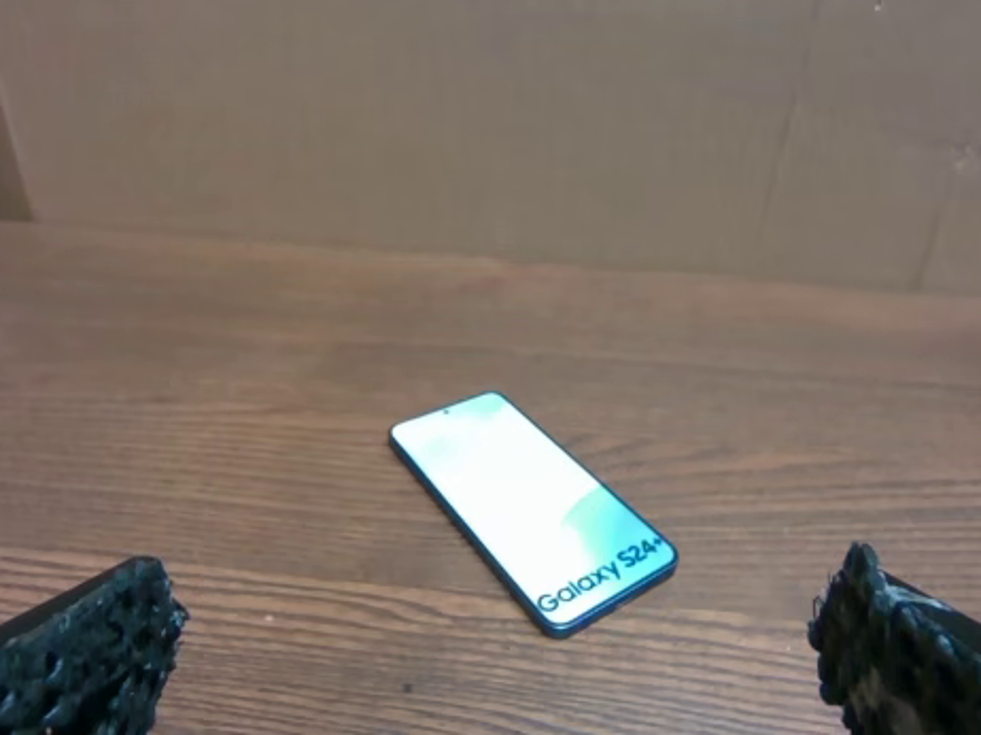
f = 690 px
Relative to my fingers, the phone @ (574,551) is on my right.
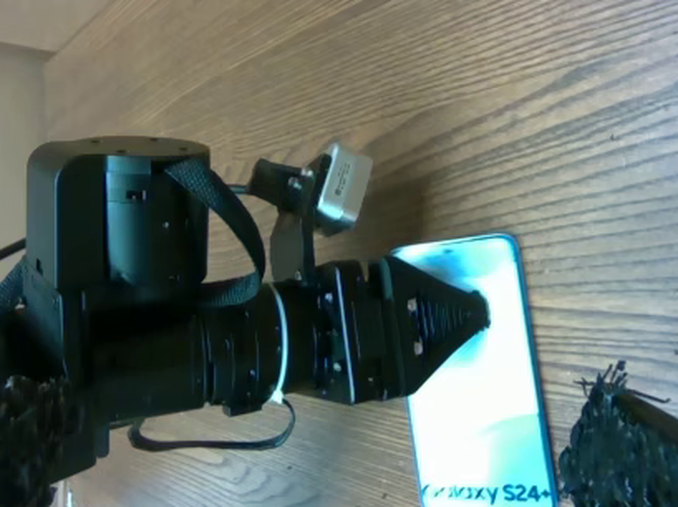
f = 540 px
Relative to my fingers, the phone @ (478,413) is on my right.
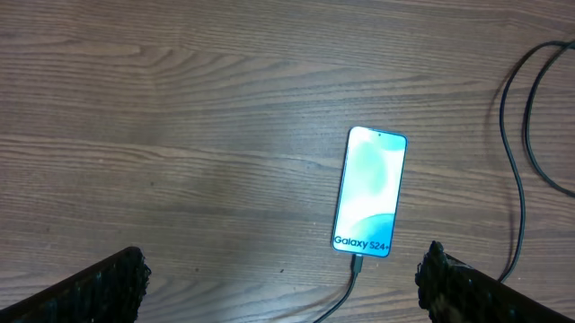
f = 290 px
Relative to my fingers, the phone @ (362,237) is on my right.
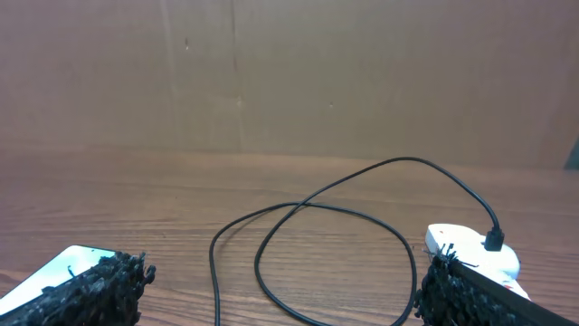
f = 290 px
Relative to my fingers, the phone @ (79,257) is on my left.
